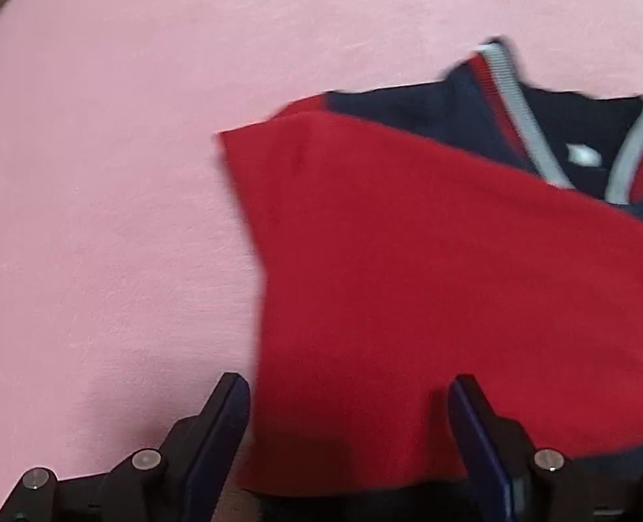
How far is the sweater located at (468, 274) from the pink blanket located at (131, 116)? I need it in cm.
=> 15.7
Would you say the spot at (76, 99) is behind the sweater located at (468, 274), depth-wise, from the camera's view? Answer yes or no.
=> Yes
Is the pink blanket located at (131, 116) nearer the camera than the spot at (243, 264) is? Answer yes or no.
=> No
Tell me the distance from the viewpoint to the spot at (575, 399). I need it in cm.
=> 11.5
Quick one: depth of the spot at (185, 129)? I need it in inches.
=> 6.4
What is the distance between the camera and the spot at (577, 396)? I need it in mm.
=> 115
